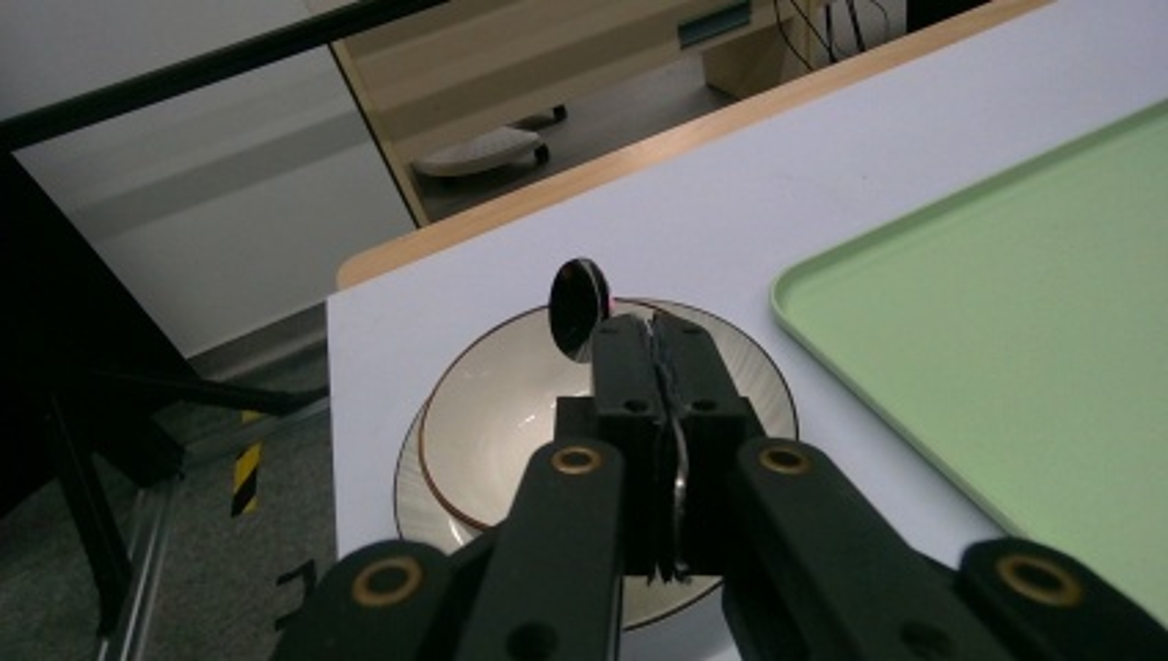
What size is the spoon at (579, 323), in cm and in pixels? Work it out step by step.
Real size: about 3.4 cm
Opposite edges: (579, 260), (579, 359)
Size in pixels = 359 - 260 = 99 px
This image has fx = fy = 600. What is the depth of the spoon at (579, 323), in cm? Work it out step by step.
Distance = focal length * real size / size in pixels = 600 * 3.4 / 99 = 20.6 cm
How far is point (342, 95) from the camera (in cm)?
126.0
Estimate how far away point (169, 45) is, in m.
1.111
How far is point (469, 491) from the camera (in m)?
0.228
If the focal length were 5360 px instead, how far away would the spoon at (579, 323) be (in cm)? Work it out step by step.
Distance = focal length * real size / size in pixels = 5360 * 3.4 / 99 = 184.1 cm
